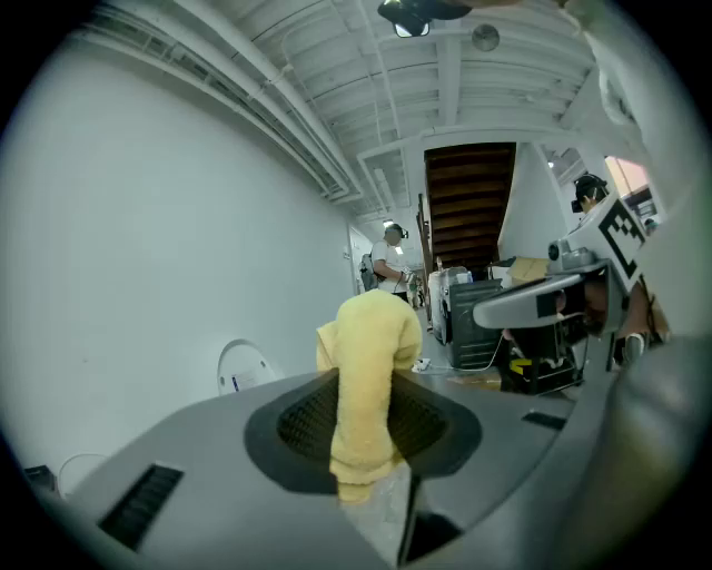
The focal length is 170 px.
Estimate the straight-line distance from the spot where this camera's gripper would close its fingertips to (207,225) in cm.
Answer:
109.4

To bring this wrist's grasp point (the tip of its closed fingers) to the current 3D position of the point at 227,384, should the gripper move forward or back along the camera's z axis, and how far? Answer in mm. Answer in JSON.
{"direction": "forward", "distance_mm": 524}

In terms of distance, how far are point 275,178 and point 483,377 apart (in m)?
2.54

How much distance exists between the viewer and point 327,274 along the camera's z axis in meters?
1.95

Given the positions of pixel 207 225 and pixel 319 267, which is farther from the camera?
pixel 319 267

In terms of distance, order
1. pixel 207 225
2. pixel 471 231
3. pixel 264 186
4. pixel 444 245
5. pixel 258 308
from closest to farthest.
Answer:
pixel 207 225 < pixel 258 308 < pixel 264 186 < pixel 471 231 < pixel 444 245

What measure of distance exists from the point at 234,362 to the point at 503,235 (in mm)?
3905

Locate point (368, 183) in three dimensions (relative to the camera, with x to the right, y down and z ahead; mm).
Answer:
(176, -1444, 2129)

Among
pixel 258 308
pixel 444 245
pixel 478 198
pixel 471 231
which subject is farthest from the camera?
pixel 444 245

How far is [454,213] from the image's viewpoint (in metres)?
2.23

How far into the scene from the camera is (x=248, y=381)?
2.438 ft

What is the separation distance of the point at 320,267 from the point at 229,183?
117.4 cm

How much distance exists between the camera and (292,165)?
58.04 inches

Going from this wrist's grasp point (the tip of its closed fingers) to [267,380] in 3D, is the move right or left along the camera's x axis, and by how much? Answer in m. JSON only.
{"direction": "left", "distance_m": 0.527}

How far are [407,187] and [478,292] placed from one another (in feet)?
6.06

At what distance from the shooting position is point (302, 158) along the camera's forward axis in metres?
1.33

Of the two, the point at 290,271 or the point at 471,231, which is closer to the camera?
the point at 290,271

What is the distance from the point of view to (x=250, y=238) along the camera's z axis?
3.285 feet

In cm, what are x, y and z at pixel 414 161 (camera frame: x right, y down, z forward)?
(70.7, -151.5, 171.1)

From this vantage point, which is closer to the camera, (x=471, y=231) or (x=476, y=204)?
(x=476, y=204)

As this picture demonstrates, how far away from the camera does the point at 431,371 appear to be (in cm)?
149.5

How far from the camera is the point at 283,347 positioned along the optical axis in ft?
3.76

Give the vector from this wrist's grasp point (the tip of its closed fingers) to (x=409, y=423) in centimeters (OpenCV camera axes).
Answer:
(2.0, 1.8, -3.9)

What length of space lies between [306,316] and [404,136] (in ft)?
6.69

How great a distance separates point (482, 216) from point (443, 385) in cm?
308.5

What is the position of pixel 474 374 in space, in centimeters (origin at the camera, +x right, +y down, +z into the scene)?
(108.5, 81.2, 125.1)

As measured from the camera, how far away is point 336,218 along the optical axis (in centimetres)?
238.7
